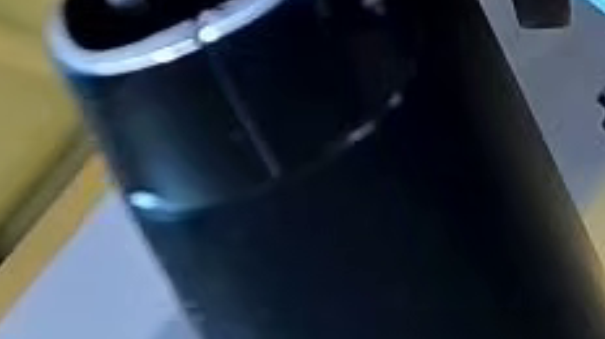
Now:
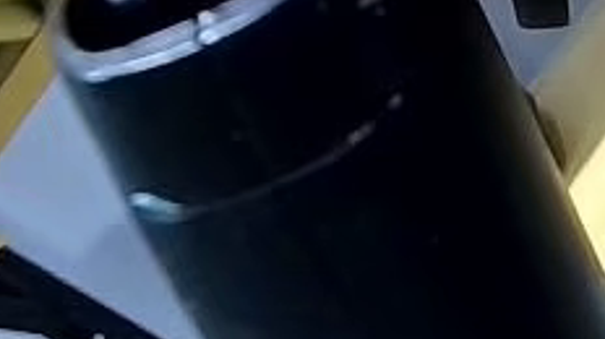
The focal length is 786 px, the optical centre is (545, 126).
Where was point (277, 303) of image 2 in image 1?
on the gripper
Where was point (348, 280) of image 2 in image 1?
on the gripper
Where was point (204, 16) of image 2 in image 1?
on the gripper
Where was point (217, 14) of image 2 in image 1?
on the gripper
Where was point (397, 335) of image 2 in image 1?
on the gripper
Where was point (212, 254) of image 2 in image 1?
on the gripper
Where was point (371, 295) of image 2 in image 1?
on the gripper
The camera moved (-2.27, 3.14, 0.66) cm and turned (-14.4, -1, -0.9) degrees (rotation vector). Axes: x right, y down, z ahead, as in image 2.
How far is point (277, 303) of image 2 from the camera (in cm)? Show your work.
In image 1: it moves with the camera, so can't triangulate
Estimated depth ≈ 5.8 cm
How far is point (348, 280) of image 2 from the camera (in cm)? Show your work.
In image 1: it moves with the camera, so can't triangulate
Estimated depth ≈ 5.8 cm
